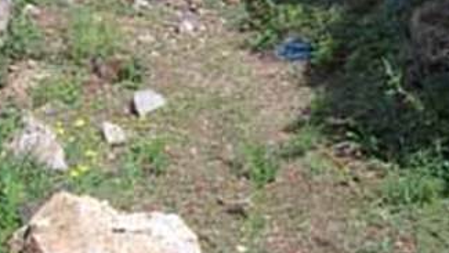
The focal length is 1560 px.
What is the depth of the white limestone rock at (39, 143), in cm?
615.6
